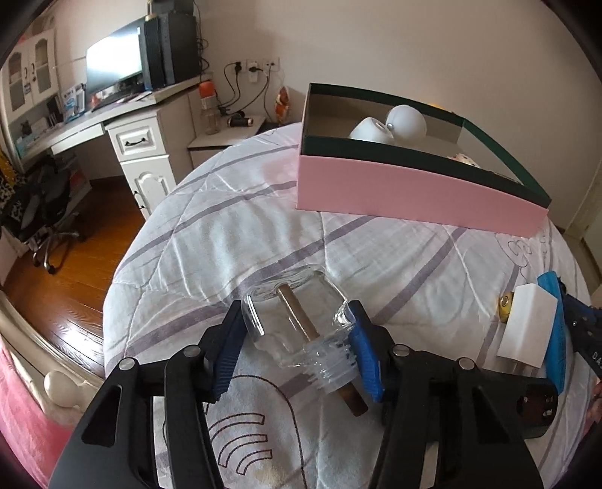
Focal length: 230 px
What's the z-distance of the point at (429,377) from the camera, in centimeters? Just the number.
5.7

How far is the point at (113,187) from me, looking through this camera, in centimeters? Just the number.
142.0

Please tell me the depth of the point at (359,427) as seen from the camera. (in centimeters) Just the number.
7.5

